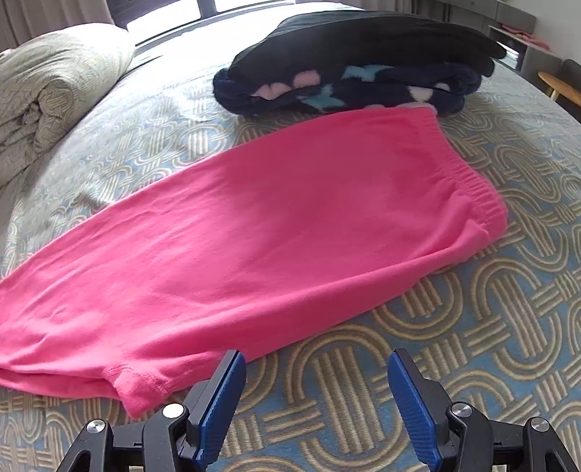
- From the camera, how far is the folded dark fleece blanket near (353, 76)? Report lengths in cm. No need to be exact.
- Depth: 24 cm.
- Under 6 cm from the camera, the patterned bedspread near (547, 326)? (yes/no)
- no
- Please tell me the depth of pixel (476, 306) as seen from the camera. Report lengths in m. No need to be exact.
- 0.14 m or so.
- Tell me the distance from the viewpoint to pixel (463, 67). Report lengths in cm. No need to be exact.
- That's 21 cm.
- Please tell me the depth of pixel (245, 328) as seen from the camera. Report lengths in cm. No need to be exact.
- It's roughly 15 cm from the lens.
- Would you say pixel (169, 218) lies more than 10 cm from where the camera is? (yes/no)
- yes
